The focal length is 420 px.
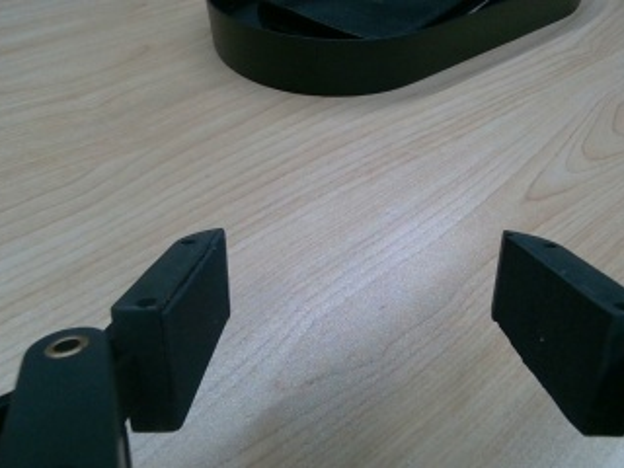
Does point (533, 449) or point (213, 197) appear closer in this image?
point (533, 449)

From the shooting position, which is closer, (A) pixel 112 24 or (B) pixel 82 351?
(B) pixel 82 351

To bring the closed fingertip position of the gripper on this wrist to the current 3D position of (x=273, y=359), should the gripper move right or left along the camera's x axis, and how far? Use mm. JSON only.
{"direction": "left", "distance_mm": 24}

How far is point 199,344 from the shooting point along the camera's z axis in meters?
0.083

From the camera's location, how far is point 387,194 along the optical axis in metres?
0.179

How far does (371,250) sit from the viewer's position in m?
0.160

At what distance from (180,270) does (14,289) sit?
0.344ft

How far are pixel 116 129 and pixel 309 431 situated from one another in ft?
0.554

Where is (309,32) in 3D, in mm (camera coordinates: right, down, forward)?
(-1, -114, 238)

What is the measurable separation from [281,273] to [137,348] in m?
0.086

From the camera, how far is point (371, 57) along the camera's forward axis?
0.699 feet

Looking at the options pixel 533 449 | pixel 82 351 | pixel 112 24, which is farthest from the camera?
pixel 112 24

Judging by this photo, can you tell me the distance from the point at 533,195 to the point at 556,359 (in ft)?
0.390

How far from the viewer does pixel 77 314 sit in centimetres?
14.3

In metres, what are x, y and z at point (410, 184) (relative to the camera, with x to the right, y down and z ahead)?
(0.043, -0.022, 0.183)

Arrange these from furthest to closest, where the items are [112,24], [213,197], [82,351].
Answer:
1. [112,24]
2. [213,197]
3. [82,351]

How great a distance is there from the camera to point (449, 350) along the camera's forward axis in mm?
134

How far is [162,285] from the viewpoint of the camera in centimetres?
7.5

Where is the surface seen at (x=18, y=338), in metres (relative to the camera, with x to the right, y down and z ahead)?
(-0.094, 0.034, 0.137)

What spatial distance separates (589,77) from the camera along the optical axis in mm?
240

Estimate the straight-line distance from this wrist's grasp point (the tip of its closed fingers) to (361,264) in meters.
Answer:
0.043

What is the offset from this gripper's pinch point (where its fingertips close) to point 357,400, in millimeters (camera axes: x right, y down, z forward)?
(1, 41, 10)

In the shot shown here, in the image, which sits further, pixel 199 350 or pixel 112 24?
pixel 112 24

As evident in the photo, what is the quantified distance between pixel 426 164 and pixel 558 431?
116 millimetres

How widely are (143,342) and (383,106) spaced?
0.186 meters

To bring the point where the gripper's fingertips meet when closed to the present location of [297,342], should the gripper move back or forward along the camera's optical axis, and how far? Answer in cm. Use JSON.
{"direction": "forward", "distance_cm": 2.3}

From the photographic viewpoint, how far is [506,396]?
0.124 metres
